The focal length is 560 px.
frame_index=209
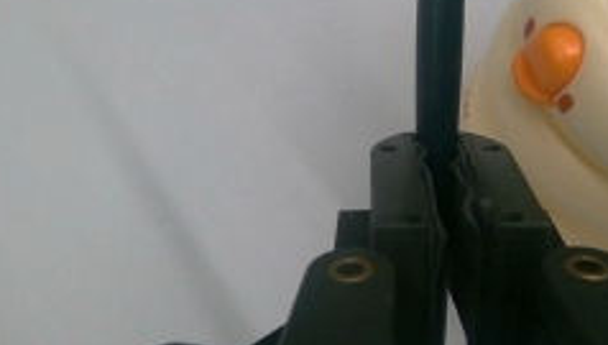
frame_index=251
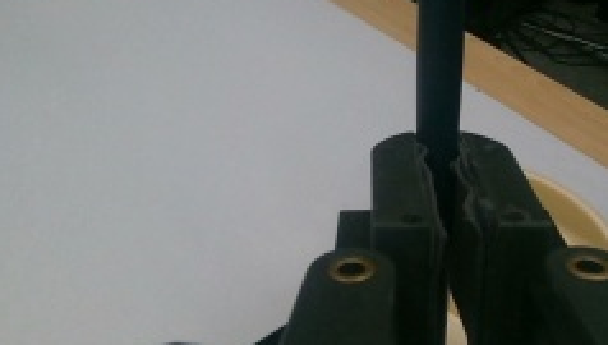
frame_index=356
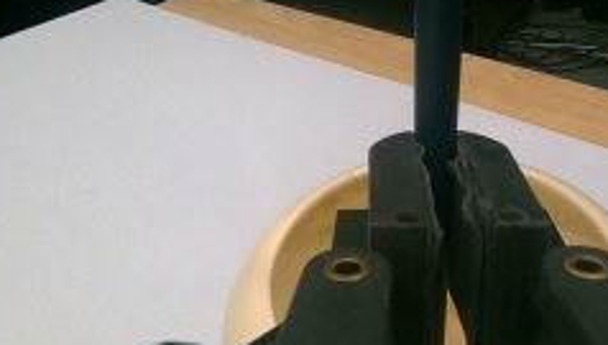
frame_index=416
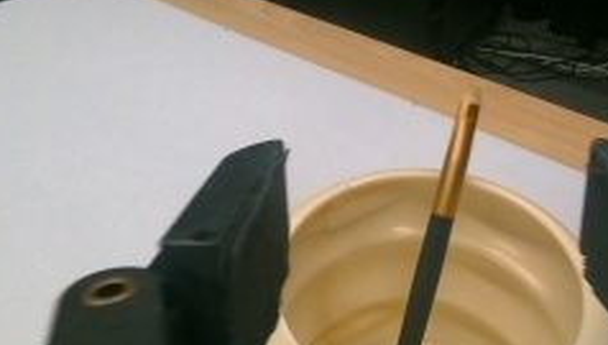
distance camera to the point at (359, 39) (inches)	19.9
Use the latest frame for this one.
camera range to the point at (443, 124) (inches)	14.3
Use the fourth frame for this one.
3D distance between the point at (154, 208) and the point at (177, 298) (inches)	9.7
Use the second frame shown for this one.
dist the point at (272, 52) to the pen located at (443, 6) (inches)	13.9
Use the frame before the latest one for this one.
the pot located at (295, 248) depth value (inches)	5.7
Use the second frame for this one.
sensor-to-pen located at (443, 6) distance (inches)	3.5
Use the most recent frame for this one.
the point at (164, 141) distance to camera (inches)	14.0
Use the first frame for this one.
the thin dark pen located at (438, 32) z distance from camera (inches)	3.6
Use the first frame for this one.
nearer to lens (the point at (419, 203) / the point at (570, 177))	point at (419, 203)
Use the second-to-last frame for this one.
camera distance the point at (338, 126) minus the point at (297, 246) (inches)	8.0
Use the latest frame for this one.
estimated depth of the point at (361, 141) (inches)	13.8
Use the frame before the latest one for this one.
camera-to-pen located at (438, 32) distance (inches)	3.6
